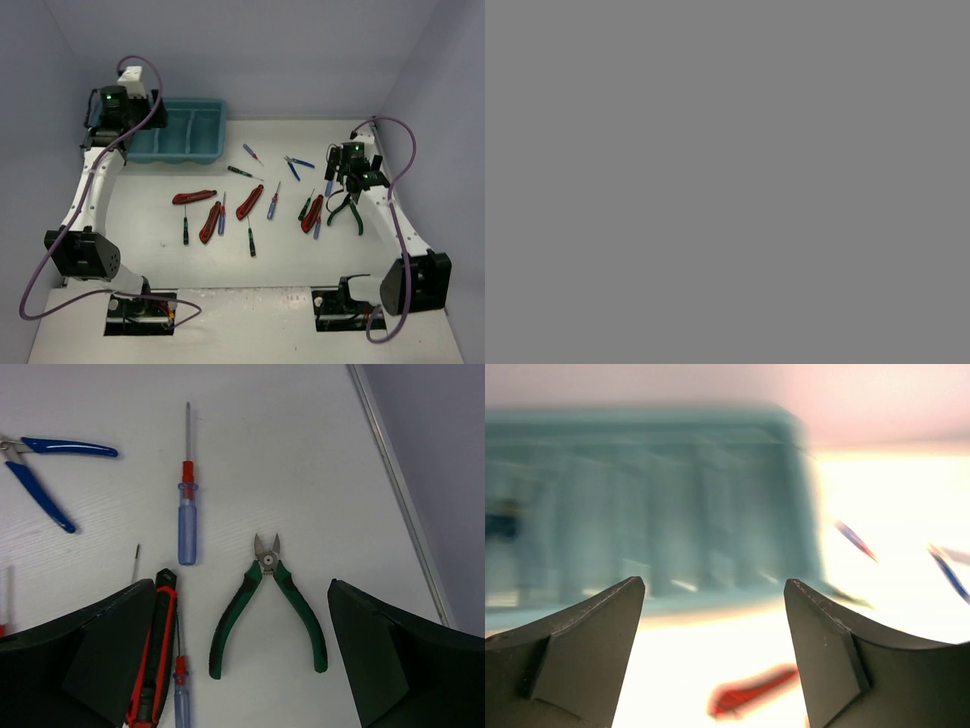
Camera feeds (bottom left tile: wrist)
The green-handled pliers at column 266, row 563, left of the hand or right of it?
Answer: right
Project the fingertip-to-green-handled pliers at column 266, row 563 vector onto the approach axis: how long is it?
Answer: about 10.1 cm
